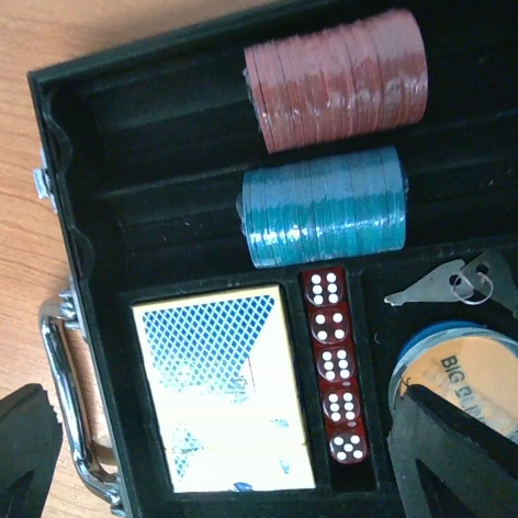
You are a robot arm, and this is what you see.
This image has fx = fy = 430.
From the camera's view, which way should the gripper move to get away from the metal handle: left or right? Answer in JSON.
Answer:
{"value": "right"}
Someone who gets it wrong says the metal handle is on which side of the gripper in the camera view, right or left? Answer in JSON.
Answer:
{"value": "right"}
